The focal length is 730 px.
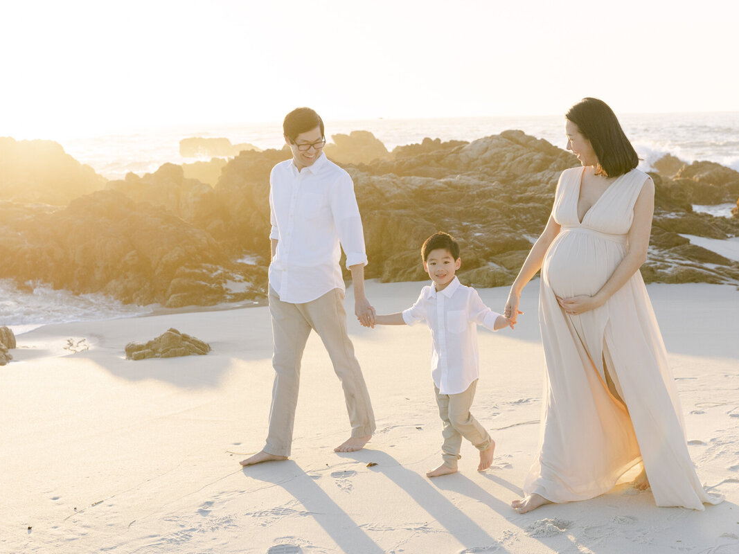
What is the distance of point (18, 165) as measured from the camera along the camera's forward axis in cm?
2124

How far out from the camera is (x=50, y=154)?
863 inches

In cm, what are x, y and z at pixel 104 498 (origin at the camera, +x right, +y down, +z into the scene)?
(-130, 109, 361)

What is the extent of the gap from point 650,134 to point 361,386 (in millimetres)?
72576

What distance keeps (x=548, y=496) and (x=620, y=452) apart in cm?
39

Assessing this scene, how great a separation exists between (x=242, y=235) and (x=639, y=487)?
12.1m

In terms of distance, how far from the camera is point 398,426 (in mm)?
4752

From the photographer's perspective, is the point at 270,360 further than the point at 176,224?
No

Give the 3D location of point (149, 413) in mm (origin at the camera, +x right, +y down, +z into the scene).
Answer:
(-1558, 968, 5192)

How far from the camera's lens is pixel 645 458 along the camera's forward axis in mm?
3074

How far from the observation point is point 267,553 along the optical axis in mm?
2944

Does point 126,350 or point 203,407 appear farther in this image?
point 126,350

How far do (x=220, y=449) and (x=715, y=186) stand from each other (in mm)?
21739

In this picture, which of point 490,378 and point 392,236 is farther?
point 392,236

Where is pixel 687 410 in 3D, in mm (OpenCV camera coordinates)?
(1957, 825, 4485)

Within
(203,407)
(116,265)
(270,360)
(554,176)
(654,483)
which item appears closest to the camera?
(654,483)

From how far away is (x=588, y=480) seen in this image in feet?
10.4

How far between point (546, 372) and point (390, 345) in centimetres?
431

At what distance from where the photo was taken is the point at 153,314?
420 inches

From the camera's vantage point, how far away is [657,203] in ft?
47.5

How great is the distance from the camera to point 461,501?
3336 millimetres

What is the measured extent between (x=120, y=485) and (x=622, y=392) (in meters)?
2.53

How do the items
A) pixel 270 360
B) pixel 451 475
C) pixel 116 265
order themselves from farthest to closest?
pixel 116 265, pixel 270 360, pixel 451 475
